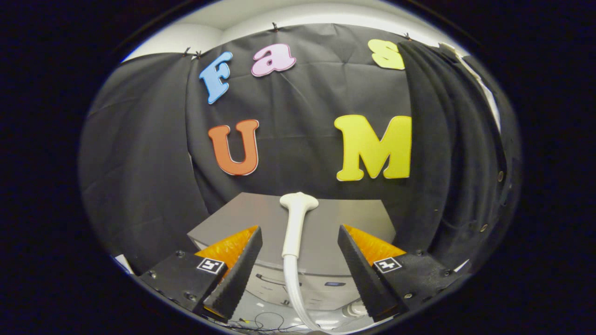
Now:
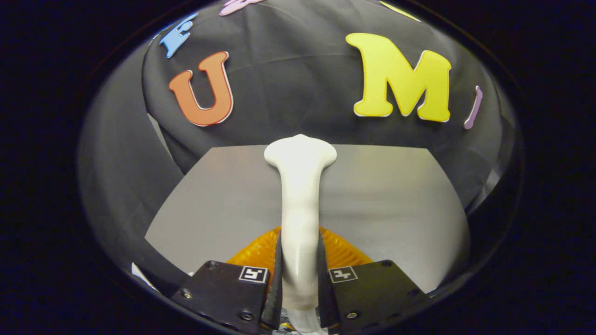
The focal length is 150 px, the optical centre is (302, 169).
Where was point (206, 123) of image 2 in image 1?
[234, 173]
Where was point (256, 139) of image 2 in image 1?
[270, 191]
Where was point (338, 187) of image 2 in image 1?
[314, 217]
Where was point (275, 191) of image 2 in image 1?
[284, 217]
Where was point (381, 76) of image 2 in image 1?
[355, 150]
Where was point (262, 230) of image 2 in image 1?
[276, 231]
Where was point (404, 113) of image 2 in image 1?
[372, 176]
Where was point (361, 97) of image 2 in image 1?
[341, 168]
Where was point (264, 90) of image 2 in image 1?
[280, 159]
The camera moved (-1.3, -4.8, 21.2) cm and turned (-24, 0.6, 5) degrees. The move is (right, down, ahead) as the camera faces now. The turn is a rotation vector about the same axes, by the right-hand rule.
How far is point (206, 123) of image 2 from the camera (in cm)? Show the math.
Same point in image 1: (234, 173)
Lens distortion: too large to triangulate
Estimated depth ≈ 41.5 cm
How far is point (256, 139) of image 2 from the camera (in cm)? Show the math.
Same point in image 1: (270, 191)
Lens distortion: too large to triangulate
Estimated depth ≈ 46.1 cm
